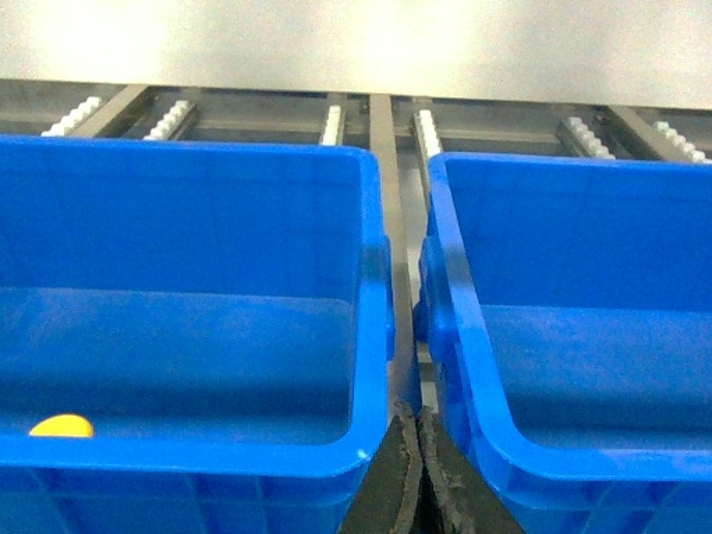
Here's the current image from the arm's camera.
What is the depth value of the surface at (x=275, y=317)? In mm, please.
532
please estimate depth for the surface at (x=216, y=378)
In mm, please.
475
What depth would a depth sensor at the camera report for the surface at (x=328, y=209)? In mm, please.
496
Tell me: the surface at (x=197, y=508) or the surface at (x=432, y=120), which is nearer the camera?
surface at (x=197, y=508)
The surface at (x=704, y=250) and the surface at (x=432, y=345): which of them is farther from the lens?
surface at (x=704, y=250)
